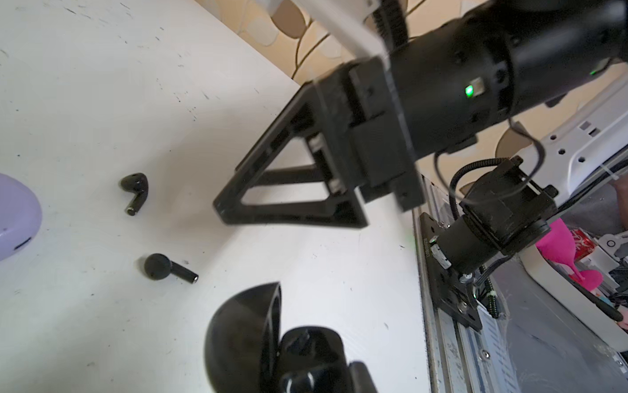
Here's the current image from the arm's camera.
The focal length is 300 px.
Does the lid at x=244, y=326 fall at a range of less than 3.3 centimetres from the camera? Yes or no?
no
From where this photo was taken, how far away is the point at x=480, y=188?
approx. 36.5 centimetres
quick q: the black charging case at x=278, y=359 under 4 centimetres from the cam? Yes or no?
no
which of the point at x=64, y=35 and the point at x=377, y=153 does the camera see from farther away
the point at x=64, y=35
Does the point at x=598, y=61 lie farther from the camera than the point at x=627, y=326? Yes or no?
no
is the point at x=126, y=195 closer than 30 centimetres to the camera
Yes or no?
yes
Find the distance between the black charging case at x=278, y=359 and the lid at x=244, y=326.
approx. 1.4 centimetres
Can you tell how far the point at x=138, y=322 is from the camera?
approx. 15.8 centimetres
